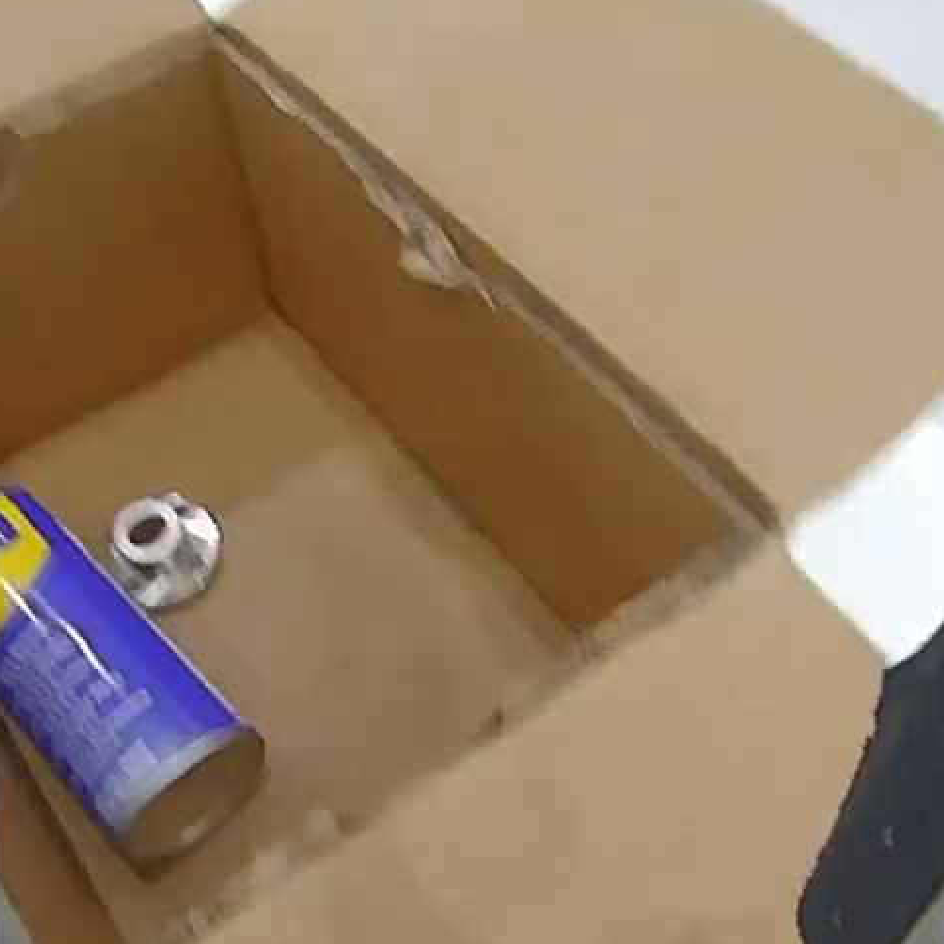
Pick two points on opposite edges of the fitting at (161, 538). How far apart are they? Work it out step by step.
Real size ≈ 5.3 cm
Edges: (141, 498), (192, 600)
Size in pixels = √((192 - 141)² + (600 - 498)²) = 114 px
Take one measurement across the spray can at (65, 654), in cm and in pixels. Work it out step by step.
Real size ≈ 6.3 cm
Edges: (2, 712), (129, 597)
Size in pixels = √((129 - 2)² + (712 - 597)²) = 171 px
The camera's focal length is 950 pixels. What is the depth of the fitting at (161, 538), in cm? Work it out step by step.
Depth = focal length · real size / size in pixels = 950 · 5.3 / 114 = 44.2 cm
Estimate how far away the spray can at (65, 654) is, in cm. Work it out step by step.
Depth = focal length · real size / size in pixels = 950 · 6.3 / 171 = 35.0 cm
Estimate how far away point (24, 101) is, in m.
0.352
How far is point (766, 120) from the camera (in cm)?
28.2
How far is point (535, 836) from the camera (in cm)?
21.3
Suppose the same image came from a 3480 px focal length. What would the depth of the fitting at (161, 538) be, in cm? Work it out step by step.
Depth = focal length · real size / size in pixels = 3480 · 5.3 / 114 = 161.8 cm
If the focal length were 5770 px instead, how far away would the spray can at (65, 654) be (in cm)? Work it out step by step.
Depth = focal length · real size / size in pixels = 5770 · 6.3 / 171 = 212.6 cm
